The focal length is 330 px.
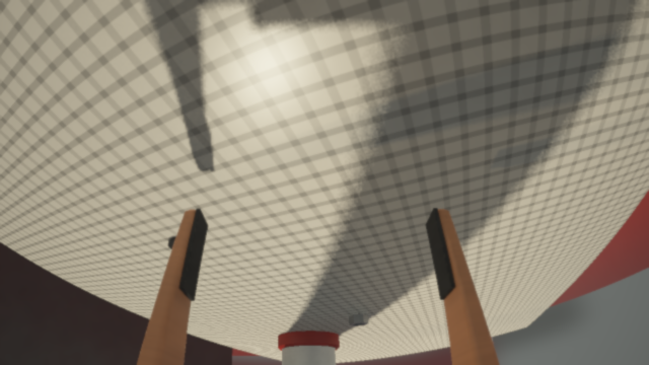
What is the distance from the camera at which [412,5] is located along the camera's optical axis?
3.45 inches

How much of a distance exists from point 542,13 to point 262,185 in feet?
0.45

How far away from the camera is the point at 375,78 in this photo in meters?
0.11

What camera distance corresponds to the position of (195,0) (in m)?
0.08

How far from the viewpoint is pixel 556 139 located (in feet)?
0.44

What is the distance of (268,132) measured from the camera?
128 mm

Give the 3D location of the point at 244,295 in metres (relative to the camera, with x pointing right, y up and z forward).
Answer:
(-0.073, -0.104, 0.287)

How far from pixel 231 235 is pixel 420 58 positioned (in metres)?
0.15

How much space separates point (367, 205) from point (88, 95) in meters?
0.14

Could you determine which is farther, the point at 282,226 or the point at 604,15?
the point at 282,226

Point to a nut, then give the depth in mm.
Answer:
(358, 319), 345 mm

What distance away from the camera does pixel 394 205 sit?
17.4 centimetres

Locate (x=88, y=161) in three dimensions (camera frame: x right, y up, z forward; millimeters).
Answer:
(-117, 10, 135)

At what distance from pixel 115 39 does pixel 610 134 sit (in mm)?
230

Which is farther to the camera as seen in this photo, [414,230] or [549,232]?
[549,232]

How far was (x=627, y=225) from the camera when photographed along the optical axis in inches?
70.26

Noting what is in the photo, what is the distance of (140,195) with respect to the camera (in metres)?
0.16

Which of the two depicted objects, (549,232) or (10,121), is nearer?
(10,121)
